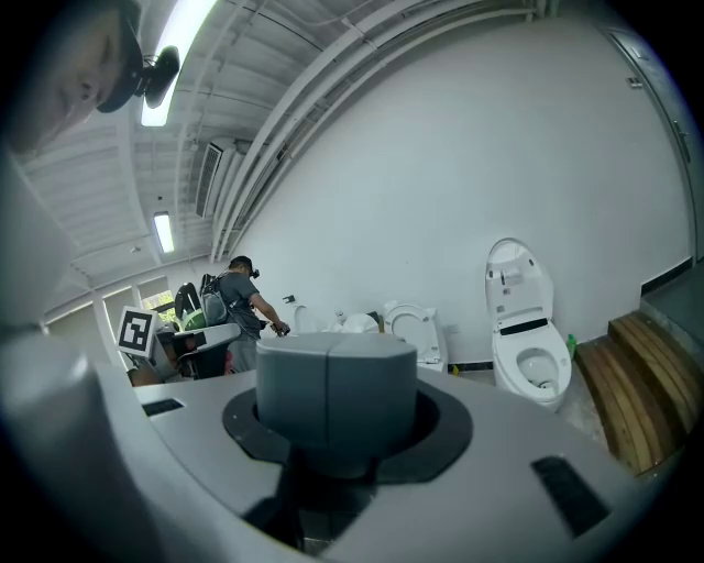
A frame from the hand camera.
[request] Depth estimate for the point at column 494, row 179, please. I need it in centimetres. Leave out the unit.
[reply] 76
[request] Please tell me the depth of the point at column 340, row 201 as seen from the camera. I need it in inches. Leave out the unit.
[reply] 56
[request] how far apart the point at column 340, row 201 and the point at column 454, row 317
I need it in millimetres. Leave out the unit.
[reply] 1375
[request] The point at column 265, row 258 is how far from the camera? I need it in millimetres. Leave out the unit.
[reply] 2428
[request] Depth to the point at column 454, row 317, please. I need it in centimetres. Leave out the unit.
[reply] 114
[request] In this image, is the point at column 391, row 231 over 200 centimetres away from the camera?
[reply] No
